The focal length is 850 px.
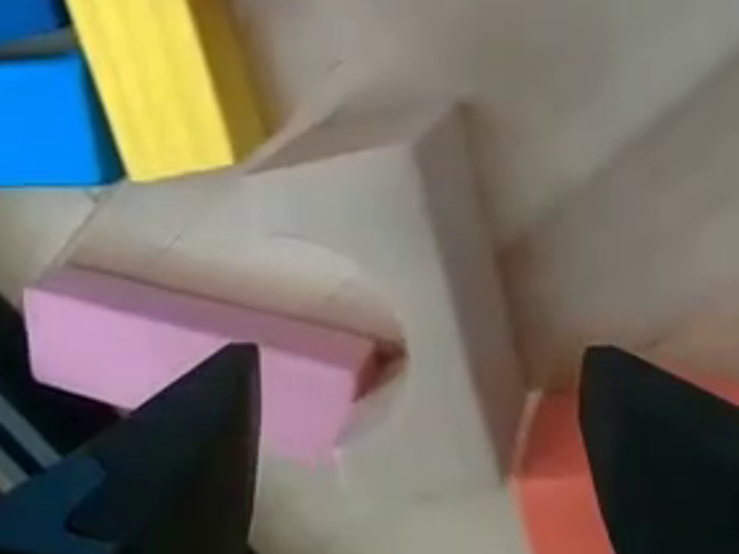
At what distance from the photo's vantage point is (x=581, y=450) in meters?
0.143

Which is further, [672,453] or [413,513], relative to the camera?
[413,513]

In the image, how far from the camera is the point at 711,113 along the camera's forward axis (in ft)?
0.443

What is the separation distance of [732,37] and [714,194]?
2.5 centimetres

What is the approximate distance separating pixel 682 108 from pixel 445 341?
2.08 inches

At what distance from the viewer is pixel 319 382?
160mm

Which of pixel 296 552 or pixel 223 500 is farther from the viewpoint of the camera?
pixel 296 552

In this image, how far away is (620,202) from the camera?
14.5 centimetres

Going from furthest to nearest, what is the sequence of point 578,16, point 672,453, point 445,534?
point 445,534 > point 578,16 > point 672,453

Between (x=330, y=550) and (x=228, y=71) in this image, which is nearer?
(x=228, y=71)

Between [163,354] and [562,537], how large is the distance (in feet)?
0.270

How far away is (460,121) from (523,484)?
6.2 cm

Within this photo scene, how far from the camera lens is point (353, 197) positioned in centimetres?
12.9

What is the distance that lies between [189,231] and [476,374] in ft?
0.229

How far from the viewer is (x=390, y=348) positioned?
0.555ft

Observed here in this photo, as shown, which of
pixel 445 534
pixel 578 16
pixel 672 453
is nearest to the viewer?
pixel 672 453

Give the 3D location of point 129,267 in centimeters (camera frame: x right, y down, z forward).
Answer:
(-5.3, -0.2, 18.2)

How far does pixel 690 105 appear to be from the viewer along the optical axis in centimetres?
13.5

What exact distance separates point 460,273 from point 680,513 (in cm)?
6.2

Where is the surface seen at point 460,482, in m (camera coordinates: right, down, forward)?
(0.015, 0.034, 0.144)

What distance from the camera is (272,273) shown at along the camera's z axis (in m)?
0.172

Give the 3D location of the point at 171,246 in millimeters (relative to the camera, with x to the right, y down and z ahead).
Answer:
(-42, -6, 177)

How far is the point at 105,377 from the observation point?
0.575 ft
